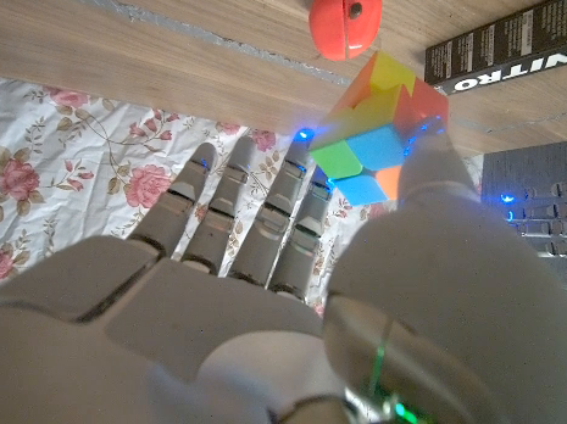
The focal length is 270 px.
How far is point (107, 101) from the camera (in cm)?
49.2
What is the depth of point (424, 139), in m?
0.099
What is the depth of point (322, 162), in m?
0.140
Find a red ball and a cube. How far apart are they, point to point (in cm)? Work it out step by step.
Red ball: at (346, 20), depth ≈ 21.6 cm
Cube: at (378, 129), depth ≈ 11.3 cm
Offset in the image plane ≈ 11.2 cm
Depth offset = 21.6 - 11.3 = 10.3 cm
Straight-line distance = sqrt(offset in the image plane^2 + depth offset^2) = sqrt(11.2^2 + 10.3^2) = 15.2 cm
